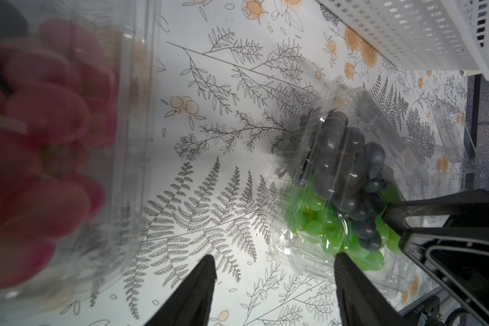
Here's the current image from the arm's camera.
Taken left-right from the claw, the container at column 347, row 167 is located 56 mm right.
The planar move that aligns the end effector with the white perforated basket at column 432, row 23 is 149 mm right and 106 mm up.
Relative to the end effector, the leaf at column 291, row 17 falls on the right.
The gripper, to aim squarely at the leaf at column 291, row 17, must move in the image up.
